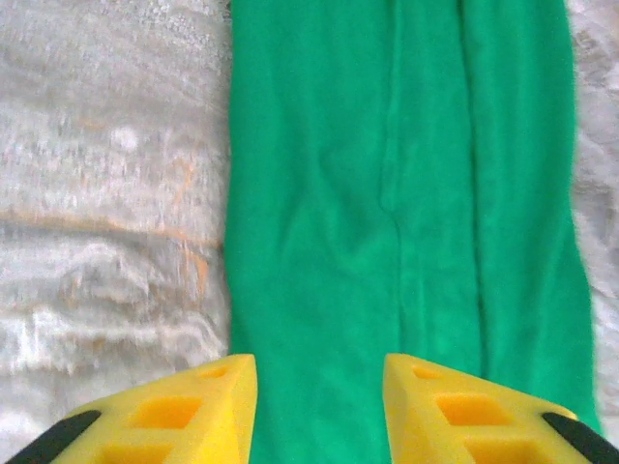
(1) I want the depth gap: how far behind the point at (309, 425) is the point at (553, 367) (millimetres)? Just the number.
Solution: 75
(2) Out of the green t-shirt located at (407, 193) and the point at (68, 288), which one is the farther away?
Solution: green t-shirt located at (407, 193)
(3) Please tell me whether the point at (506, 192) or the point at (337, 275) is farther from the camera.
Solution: point at (506, 192)
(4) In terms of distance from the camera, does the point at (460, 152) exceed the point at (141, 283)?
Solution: Yes.
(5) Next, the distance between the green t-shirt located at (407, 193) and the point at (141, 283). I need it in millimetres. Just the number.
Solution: 145
